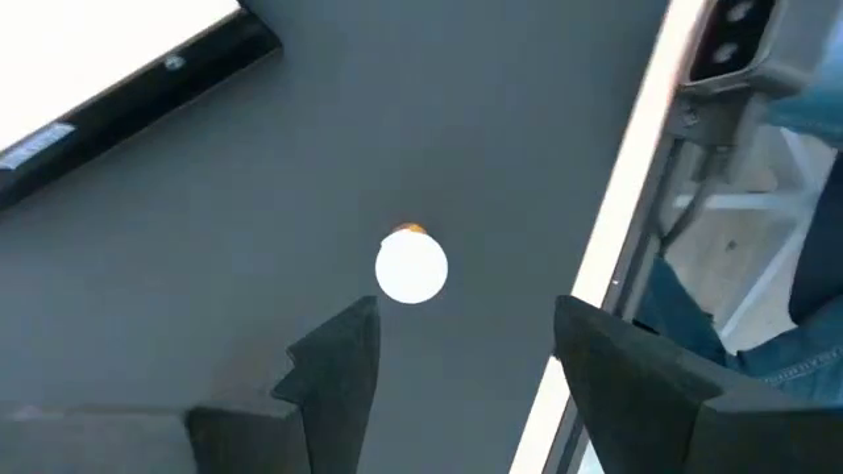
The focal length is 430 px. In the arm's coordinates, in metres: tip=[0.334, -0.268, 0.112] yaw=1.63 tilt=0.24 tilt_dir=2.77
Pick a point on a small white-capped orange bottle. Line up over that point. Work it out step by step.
Small white-capped orange bottle: at (411, 267)
Going straight down, the gripper lands at: (439, 276)
Gap right in the image: about -0.010 m
Gap up in the image: about 0.004 m
Image right, in the arm's axes = (cos(yaw), sin(yaw)) = (cos(1.63), sin(1.63)) = (-0.059, 0.998)
Image up, in the arm's axes = (-sin(yaw), cos(yaw)) = (-0.998, -0.059)
Move = gap right * image right + gap up * image up = -0.010 * (-0.059, 0.998) + 0.004 * (-0.998, -0.059) = (-0.003, -0.010) m
New position = tip + move = (0.334, -0.268) + (-0.003, -0.010) = (0.331, -0.278) m
Length of the move = sqrt((-0.003)^2 + (-0.010)^2) = 0.010 m
Lined up to begin with (within 0.02 m)? 0.010 < 0.02, so yes
